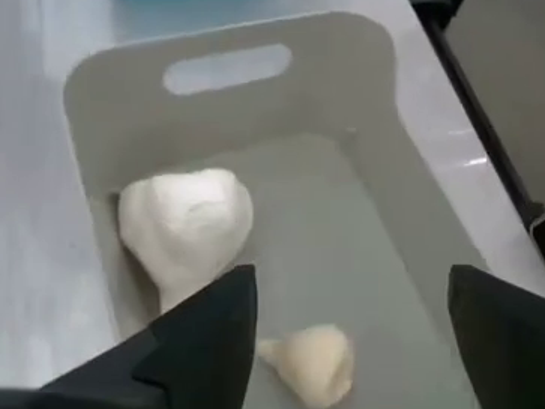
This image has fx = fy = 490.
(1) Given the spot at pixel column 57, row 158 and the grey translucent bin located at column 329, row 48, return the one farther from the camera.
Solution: spot at pixel column 57, row 158
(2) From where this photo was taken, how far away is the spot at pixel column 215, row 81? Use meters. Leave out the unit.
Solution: 0.225
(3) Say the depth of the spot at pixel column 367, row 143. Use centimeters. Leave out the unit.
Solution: 25.4
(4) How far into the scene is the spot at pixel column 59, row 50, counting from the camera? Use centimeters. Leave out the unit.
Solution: 29.1
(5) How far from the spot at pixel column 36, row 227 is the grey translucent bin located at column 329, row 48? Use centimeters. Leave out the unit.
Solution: 15.9
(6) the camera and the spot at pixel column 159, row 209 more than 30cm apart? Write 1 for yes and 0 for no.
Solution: 0
